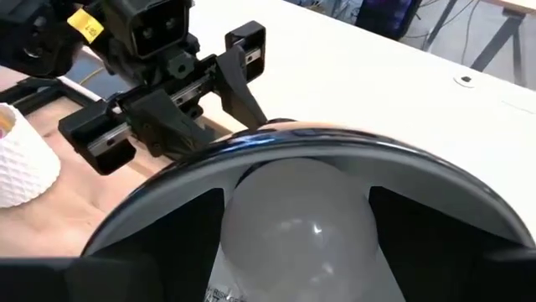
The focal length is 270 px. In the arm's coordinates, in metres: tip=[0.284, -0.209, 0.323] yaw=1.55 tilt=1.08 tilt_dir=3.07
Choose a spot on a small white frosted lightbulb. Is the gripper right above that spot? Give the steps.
Small white frosted lightbulb: at (289, 221)
Spot straight below the gripper: (299, 197)
Error right in the picture ≈ -0.006 m
Error up in the picture ≈ -0.015 m
Picture right, in the arm's axes = (cos(yaw), sin(yaw)) = (cos(1.55), sin(1.55)) = (0.021, 1.000)
Picture up, in the arm's axes = (-sin(yaw), cos(yaw)) = (-1.000, 0.021)
Move = error right * picture right + error up * picture up = -0.006 * (0.021, 1.000) + (-0.015) * (-1.000, 0.021) = (0.015, -0.006) m
Goal = tip + move = (0.284, -0.209) + (0.015, -0.006) = (0.299, -0.215) m
Distance to move = sqrt(0.015^2 + (-0.006)^2) = 0.016 m
Lined up (within 0.02 m)? 0.016 < 0.02, so yes
